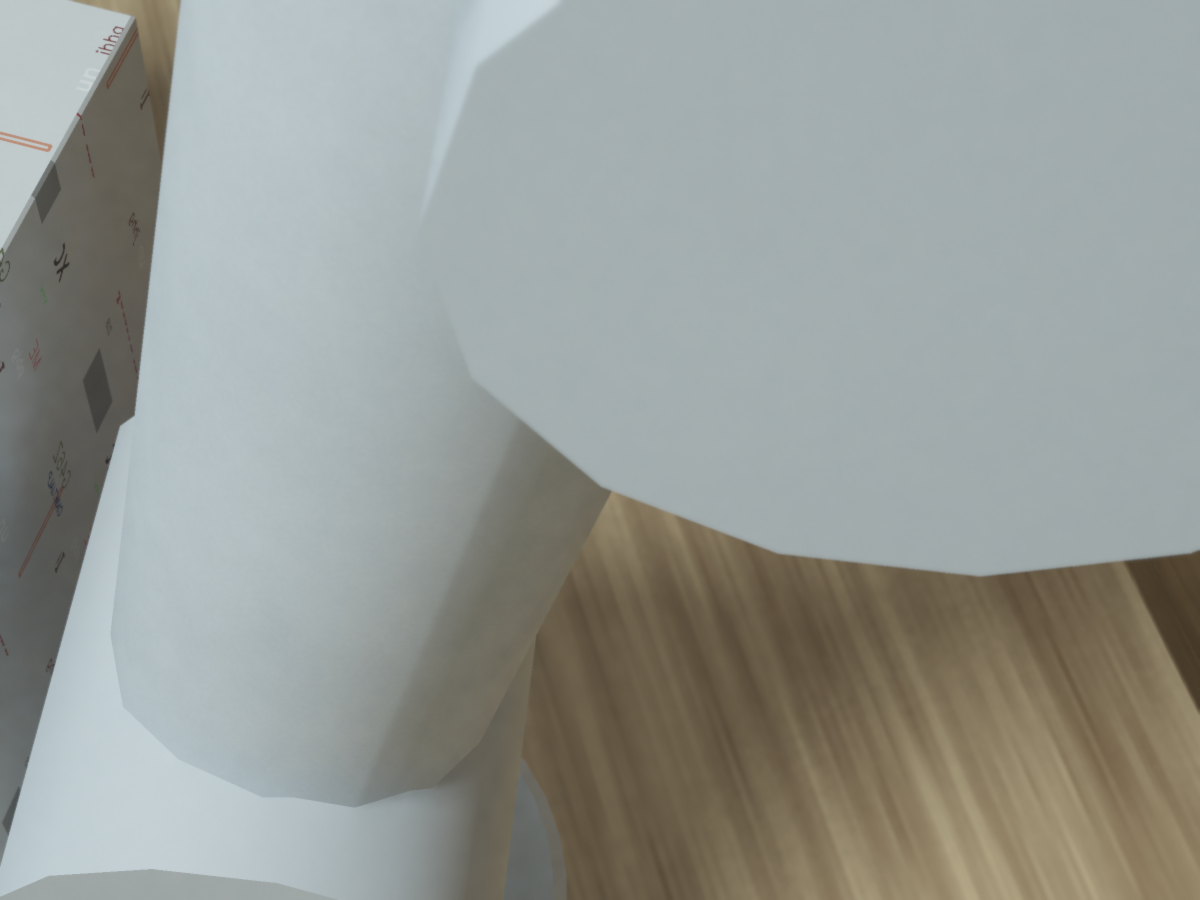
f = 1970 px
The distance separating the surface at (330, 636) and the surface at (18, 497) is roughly 18 centimeters.
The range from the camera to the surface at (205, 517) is 31 centimeters.
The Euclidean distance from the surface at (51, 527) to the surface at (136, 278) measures 7 centimeters.
